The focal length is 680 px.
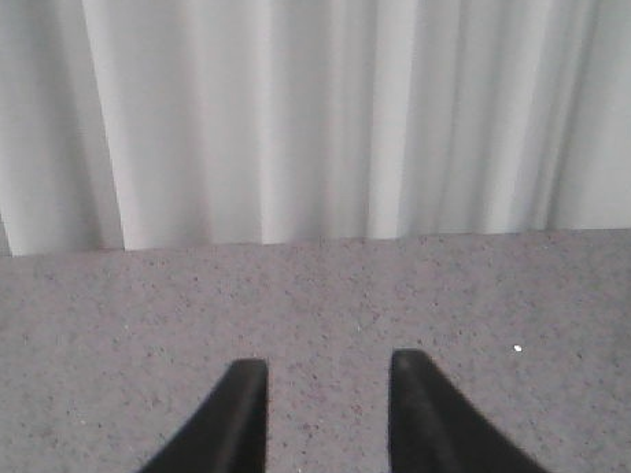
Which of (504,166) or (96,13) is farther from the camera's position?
(504,166)

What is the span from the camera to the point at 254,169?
70.1 cm

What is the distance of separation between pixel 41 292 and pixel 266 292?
0.218m

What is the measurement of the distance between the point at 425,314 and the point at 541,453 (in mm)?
167

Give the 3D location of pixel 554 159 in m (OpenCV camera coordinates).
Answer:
(0.260, -0.083, 0.740)

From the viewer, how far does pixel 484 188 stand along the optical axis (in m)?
0.731

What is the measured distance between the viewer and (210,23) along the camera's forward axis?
638 mm

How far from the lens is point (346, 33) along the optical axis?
646 millimetres

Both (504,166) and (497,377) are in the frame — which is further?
(504,166)

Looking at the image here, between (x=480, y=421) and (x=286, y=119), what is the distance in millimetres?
591

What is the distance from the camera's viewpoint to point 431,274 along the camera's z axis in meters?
0.680

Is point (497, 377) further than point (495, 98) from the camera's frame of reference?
No

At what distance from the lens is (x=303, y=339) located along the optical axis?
1.987 ft

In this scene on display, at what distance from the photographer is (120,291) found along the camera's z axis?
26.32 inches

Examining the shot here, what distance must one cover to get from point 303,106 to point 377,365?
264 mm

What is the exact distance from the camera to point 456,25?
64.4 centimetres

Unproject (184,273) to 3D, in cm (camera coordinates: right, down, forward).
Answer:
(-13.2, 3.8, 68.9)

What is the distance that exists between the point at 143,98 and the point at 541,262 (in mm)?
427

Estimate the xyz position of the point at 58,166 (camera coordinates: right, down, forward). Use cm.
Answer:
(-26.5, -7.2, 70.9)

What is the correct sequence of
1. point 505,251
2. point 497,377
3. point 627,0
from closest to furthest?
1. point 497,377
2. point 627,0
3. point 505,251

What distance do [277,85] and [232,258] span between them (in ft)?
0.613

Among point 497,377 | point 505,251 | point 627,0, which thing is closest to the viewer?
point 497,377

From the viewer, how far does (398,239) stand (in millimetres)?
734
